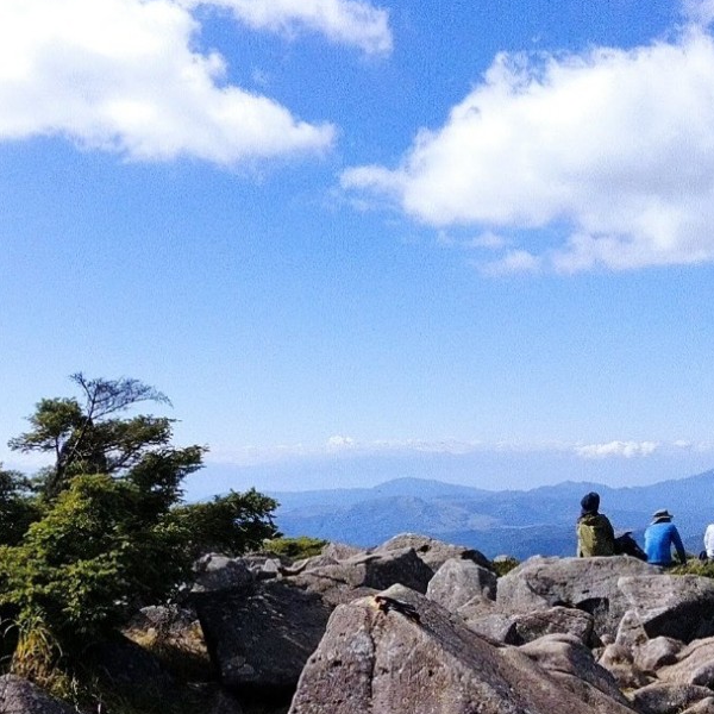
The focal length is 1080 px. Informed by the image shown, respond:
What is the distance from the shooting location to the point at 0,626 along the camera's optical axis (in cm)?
1096

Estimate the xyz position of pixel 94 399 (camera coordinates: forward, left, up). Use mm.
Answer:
(17481, 4265, -702)

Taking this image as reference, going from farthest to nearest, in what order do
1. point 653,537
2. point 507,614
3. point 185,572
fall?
point 653,537 > point 507,614 > point 185,572

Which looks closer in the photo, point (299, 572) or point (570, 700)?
point (570, 700)

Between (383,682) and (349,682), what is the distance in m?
0.38

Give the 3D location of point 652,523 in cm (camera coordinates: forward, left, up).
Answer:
(2435, -670, -378)

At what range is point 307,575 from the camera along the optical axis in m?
14.3

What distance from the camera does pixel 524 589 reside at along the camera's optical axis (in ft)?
57.1

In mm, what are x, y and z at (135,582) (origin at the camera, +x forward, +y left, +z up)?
(11273, 2355, -2398)

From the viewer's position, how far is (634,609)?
621 inches

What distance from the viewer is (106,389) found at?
18026 mm

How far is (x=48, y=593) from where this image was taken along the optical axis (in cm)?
1088

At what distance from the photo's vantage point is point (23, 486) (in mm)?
13745

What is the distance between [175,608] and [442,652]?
4878 mm

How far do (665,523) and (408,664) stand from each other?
1600cm

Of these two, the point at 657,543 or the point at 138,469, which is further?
the point at 657,543

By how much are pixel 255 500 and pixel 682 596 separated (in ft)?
21.7

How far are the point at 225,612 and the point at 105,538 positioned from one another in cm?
155

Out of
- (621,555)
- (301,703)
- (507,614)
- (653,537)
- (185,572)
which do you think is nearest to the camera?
(301,703)

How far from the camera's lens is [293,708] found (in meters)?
9.52

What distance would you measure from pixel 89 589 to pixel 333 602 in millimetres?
3077

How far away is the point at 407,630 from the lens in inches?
362

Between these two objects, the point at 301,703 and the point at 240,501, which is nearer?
the point at 301,703
